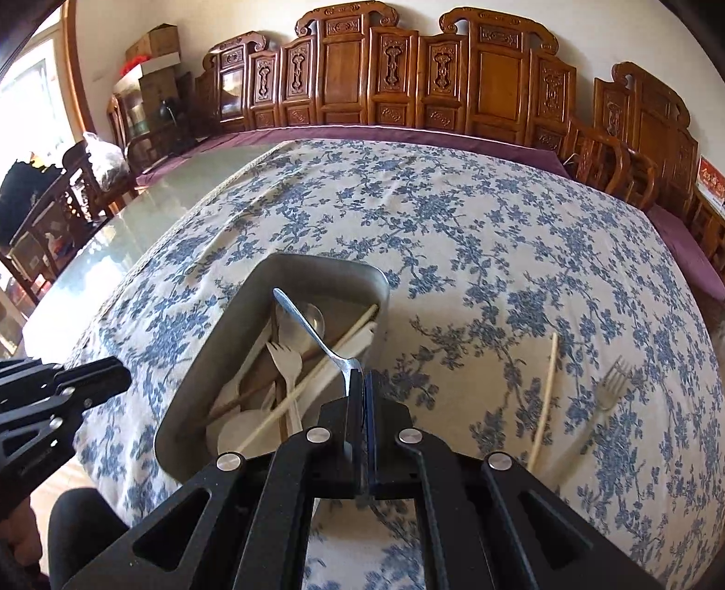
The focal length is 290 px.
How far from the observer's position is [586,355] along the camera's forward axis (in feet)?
0.708

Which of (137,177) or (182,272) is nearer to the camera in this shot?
(182,272)

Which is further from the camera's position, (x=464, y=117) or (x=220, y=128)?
(x=220, y=128)

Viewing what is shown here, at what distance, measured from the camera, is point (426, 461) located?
0.064 metres

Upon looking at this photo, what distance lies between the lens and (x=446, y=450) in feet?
0.223

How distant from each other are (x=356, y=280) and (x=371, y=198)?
0.705 ft

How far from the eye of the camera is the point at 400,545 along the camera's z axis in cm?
13.4

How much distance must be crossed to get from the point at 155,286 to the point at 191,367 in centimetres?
22.4

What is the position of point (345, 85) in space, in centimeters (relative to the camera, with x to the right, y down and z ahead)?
(-7.9, -98.1, 107.4)

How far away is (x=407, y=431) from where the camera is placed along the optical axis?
7.8 cm

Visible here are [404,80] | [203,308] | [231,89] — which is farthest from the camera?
[231,89]

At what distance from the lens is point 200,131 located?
1.427 m

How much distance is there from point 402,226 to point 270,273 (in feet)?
0.603

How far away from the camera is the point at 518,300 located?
26.7 centimetres

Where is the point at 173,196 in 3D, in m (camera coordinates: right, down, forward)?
(-0.440, -0.235, 0.532)

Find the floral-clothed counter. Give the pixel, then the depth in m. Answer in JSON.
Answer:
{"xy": [503, 237], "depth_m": 0.339}

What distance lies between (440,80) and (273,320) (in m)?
1.229

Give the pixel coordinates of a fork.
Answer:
[608,389]

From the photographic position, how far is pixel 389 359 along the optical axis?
0.768 feet
